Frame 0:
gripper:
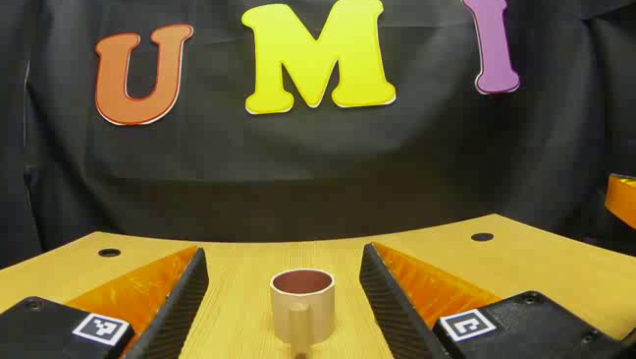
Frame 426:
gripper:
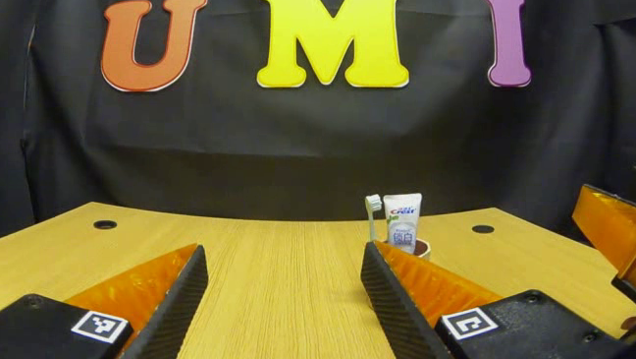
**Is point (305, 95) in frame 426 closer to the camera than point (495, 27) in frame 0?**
yes

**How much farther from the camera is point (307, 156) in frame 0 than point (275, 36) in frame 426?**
9.2 inches

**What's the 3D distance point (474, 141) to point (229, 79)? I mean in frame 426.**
17.2 inches

